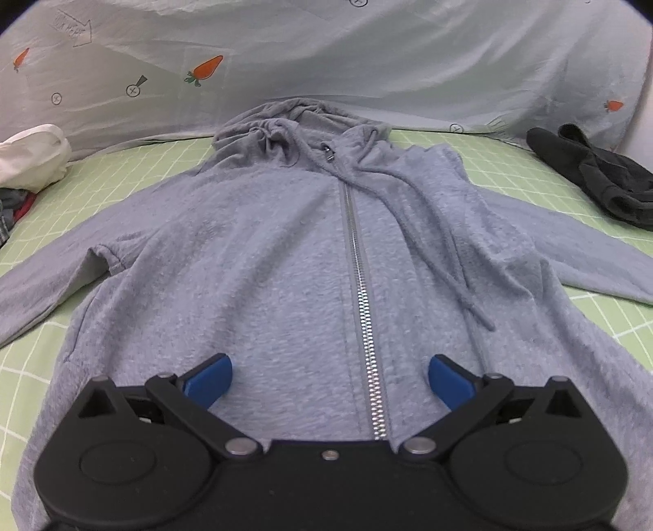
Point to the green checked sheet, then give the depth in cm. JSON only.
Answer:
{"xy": [102, 163], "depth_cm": 37.1}

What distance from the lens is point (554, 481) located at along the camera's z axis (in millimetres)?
37

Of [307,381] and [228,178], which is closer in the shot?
[307,381]

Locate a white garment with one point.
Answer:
(33,155)

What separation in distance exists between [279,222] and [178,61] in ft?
1.208

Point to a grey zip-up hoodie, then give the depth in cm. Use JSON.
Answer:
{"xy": [286, 262], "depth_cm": 20.0}

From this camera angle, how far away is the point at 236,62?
13.97 inches

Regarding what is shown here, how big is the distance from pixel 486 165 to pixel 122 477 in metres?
0.463

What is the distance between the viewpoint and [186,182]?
0.289 metres

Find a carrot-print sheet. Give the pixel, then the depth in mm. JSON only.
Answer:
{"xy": [327, 53], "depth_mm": 367}

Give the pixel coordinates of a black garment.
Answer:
(592, 172)

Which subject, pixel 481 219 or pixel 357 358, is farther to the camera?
pixel 481 219

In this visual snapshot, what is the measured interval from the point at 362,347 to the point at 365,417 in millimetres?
38

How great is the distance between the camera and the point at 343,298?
17.6 cm

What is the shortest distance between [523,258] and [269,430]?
190 millimetres

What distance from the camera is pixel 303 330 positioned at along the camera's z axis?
0.526ft

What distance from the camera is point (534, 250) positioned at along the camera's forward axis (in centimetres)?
18.7

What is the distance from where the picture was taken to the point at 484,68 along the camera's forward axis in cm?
37.6

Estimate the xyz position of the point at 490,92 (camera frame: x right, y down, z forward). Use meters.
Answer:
(0.276, -0.341, 0.406)

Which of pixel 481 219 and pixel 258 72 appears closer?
pixel 481 219

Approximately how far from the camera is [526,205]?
0.938ft

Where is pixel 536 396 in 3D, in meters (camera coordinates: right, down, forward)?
(0.060, 0.033, 0.072)
